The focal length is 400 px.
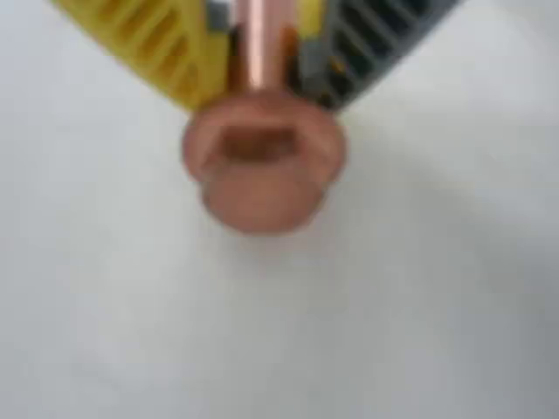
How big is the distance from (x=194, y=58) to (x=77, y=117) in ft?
0.163

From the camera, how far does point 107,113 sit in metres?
0.118

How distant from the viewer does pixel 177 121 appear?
12.1 cm

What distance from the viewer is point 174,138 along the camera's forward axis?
123mm

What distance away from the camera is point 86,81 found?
11.4 cm

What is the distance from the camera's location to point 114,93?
0.116 metres

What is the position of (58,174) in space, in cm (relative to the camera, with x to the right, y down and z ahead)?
(-6.6, -0.9, 12.5)

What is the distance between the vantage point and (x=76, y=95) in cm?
11.5

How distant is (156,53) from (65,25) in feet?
0.137

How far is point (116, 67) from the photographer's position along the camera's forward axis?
113mm

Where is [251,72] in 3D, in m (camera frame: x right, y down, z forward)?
(-0.004, -0.032, 0.097)

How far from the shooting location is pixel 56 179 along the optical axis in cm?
12.5

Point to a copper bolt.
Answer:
[262,166]
